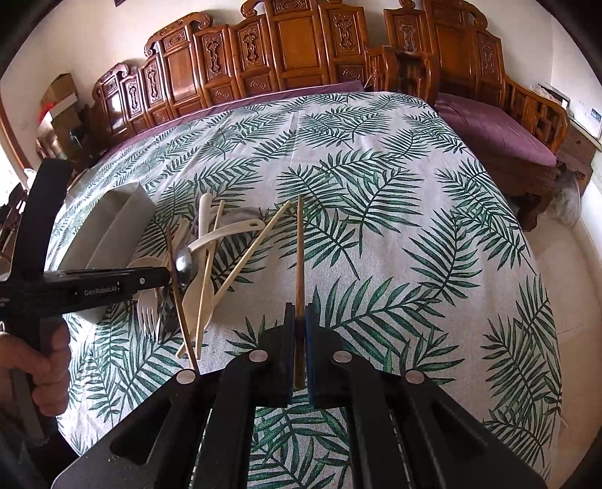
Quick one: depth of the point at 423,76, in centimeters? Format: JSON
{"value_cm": 50.1}
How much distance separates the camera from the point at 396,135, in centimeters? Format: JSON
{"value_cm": 31.9}
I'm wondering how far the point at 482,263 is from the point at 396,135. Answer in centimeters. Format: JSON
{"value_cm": 25.2}
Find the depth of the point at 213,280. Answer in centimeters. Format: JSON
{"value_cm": 20.9}
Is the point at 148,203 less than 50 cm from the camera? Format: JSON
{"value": true}
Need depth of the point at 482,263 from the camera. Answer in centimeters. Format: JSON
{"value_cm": 17.0}
